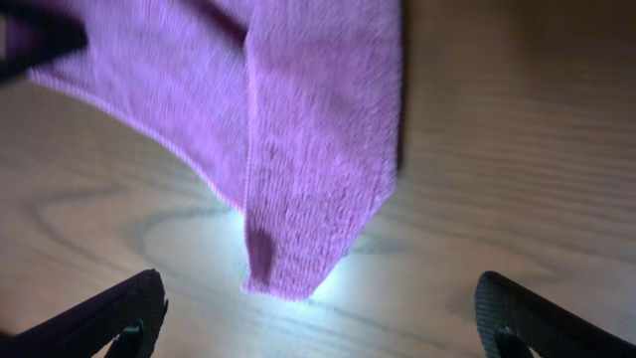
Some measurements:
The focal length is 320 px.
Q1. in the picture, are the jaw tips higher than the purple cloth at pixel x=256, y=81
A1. No.

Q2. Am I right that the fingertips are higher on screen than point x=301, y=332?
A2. Yes.

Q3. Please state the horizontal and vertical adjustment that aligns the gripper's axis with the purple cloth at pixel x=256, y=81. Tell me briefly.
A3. Shift 3.1 centimetres to the left and 4.7 centimetres up.

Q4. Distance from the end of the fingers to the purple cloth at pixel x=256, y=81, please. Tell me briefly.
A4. That's about 11.7 centimetres.

